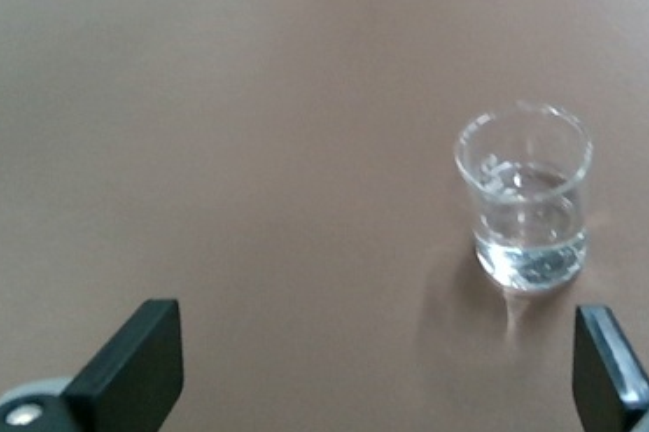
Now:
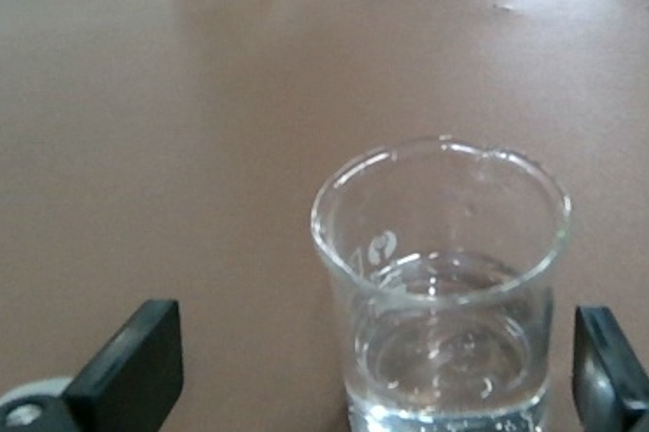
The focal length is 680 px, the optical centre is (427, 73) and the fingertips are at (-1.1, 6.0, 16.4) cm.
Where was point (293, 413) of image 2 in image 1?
[444, 254]
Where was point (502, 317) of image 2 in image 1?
[559, 198]
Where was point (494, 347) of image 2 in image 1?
[555, 213]
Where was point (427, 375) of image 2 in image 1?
[518, 230]
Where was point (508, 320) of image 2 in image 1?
[563, 199]
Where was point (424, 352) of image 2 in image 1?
[515, 218]
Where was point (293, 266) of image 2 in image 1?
[424, 167]
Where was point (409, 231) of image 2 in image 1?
[503, 151]
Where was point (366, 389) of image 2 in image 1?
[486, 233]
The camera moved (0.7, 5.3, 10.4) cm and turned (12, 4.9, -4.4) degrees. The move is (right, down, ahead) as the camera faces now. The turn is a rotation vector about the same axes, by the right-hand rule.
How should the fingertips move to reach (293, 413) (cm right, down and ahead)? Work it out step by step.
Same point in image 1: (444, 254)
Lens distortion: small
Without the rotation = (444, 254) rotated by (-12, -4.9, 4.4) degrees = (364, 417)
Disparity in x = 364 − 293 = 71 px
Pixels from centre = 364 − 427 = -63 px
Depth = (focal length × move right − pixels from centre × move ahead) ÷ disparity = (680 × 0.7 − (-63) × 10.4) ÷ 71 = (476 − (-655.2)) ÷ 71 = 1131.2 ÷ 71 = 15.9 cm
Right of the camera ≈ -3.2 cm
Down from the camera ≈ 8.1 cm
Offset = (right, down, depth) − fingertips = (-3.2, 8.1, 15.9) − (-1.1, 6.0, 16.4) = (-2.1, 2.1, -0.5) cm
Between the fingers? no
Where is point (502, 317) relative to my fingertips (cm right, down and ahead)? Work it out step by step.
Same point in image 1: (559, 198)
Lens distortion: small
Without the rotation = (559, 198) rotated by (-12, -4.9, 4.4) degrees = (490, 359)
Disparity in y = 359 − 317 = 42 px
Pixels from centre = 359 − 73 = 286 px
Depth = (focal length × move down − pixels from centre × move ahead) ÷ disparity = (680 × 5.3 − 286 × 10.4) ÷ 42 = (3604 − 2974.4) ÷ 42 = 629.6 ÷ 42 = 15.0 cm
Right of the camera = (x − centre x) × depth ÷ focal length = (502 − 427) × 15.0 ÷ 680 = 1.7 cm
Down from the camera = (y − centre y) × depth ÷ focal length = (317 − 73) × 15.0 ÷ 680 = 5.4 cm
Offset = (right, down, depth) − fingertips = (1.7, 5.4, 15.0) − (-1.1, 6.0, 16.4) = (2.8, -0.6, -1.4) cm
Between the fingers? maybe
